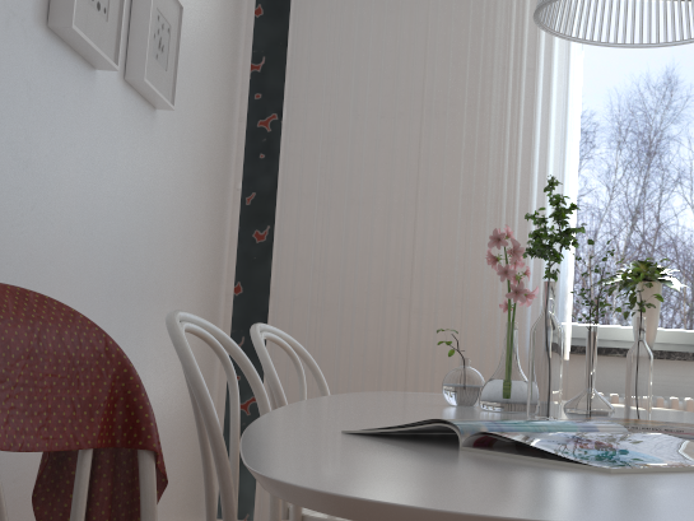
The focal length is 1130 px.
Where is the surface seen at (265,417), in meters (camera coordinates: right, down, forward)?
(-0.11, 0.21, 1.52)

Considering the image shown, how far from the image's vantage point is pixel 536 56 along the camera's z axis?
392 cm

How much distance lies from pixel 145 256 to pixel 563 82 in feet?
5.71

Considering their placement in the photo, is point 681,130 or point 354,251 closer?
point 354,251

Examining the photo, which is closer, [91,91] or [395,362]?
[91,91]

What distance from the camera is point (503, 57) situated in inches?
154

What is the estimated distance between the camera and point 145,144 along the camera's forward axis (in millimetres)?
2784

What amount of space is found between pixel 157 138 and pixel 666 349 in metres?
2.15

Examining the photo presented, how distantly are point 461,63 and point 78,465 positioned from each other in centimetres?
274

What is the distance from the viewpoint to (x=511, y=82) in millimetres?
3907

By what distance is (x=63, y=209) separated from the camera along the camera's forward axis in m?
2.20

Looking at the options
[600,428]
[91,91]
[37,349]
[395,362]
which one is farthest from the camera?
[395,362]

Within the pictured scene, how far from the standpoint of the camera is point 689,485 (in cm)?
92

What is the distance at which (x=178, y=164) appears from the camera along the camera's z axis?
10.3 ft

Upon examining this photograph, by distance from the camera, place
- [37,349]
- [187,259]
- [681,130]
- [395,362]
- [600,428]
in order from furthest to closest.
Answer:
[681,130]
[395,362]
[187,259]
[37,349]
[600,428]

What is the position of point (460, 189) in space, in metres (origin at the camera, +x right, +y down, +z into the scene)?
(0.39, -0.25, 3.91)

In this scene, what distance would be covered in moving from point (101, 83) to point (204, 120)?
3.50ft

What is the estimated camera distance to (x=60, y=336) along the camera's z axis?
147 cm

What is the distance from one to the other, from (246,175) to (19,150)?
2100mm

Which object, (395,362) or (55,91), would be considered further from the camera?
(395,362)

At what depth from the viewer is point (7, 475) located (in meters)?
1.99

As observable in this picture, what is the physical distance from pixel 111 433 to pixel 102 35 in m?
0.98

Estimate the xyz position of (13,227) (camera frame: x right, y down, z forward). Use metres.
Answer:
(-0.56, -0.06, 1.95)
